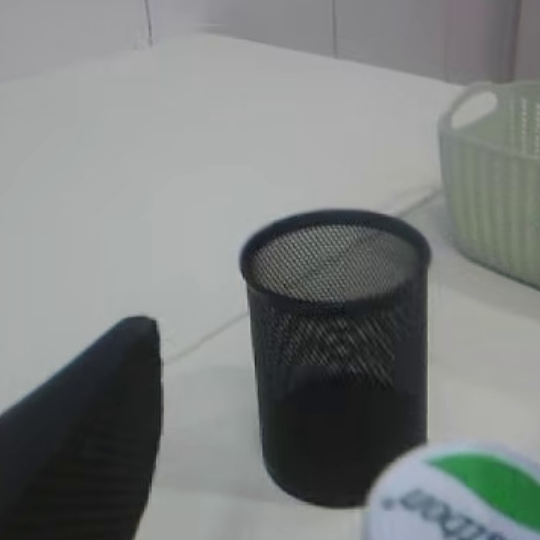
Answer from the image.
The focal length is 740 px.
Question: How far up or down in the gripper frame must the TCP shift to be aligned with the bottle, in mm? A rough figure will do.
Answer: 5 millimetres down

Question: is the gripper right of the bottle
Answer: nope

